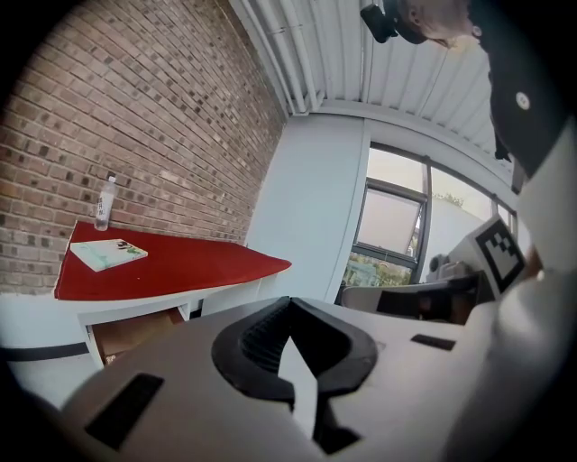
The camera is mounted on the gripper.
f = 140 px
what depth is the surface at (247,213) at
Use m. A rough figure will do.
It's roughly 1.48m from the lens.
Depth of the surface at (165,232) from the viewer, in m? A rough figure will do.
0.69m from the camera.
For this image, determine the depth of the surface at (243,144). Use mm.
Approximately 1113mm.
